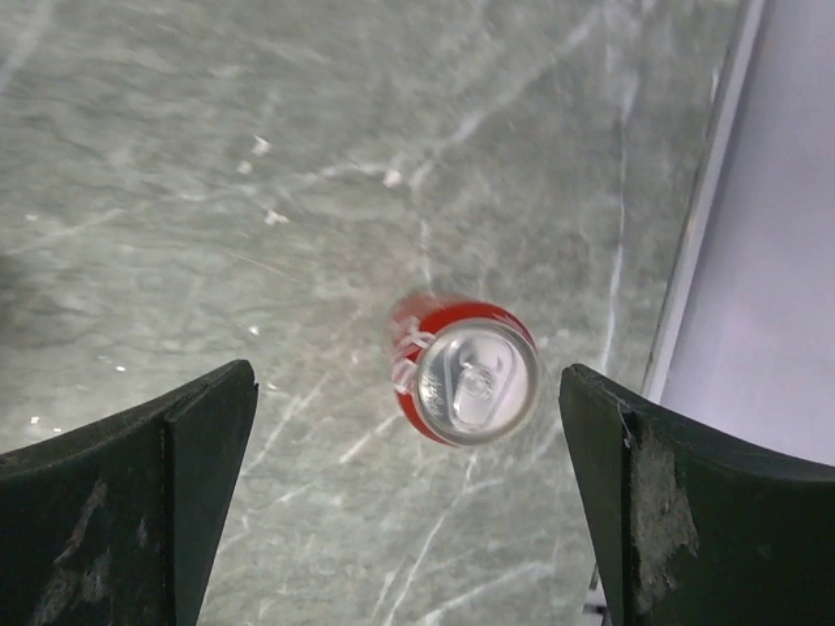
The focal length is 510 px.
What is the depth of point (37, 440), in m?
0.295
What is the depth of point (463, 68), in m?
0.309
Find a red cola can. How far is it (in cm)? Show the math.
Location: (462, 357)
Edge pixels: (390, 369), (540, 369)
Apparent size = 540 - 390 = 150 px
Physical size ~ 6.5 cm
Depth = focal length * physical size / apparent size = 510 * 6.5 / 150 = 22.1 cm
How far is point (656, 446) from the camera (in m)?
0.089
